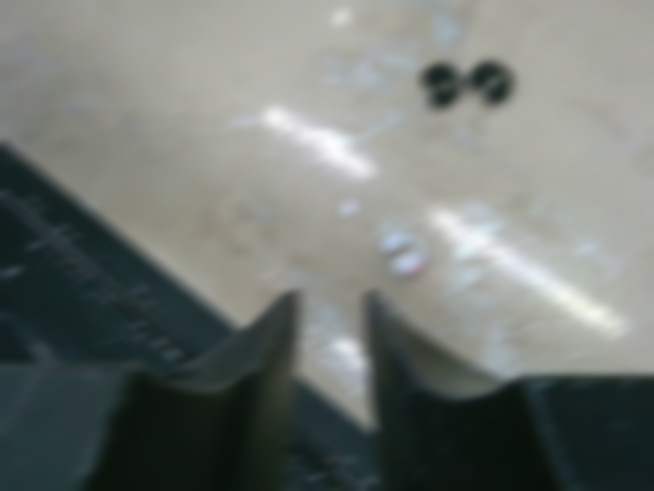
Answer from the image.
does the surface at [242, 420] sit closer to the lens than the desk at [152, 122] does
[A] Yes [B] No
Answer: [A]
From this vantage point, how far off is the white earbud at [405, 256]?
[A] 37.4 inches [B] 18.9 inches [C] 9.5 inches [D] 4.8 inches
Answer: [C]
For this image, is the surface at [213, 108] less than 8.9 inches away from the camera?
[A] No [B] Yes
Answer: [A]
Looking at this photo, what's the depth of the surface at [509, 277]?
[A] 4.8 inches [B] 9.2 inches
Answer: [B]
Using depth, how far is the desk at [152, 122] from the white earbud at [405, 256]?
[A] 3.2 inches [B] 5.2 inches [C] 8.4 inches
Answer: [C]
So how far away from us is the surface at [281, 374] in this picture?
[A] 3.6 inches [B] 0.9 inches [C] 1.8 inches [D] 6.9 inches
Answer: [A]
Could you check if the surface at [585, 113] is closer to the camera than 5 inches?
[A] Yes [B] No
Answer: [B]
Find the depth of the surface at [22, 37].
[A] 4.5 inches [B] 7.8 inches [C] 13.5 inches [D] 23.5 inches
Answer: [C]
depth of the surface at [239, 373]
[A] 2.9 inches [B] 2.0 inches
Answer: [A]
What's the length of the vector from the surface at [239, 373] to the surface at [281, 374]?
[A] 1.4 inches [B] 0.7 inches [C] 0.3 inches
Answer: [B]
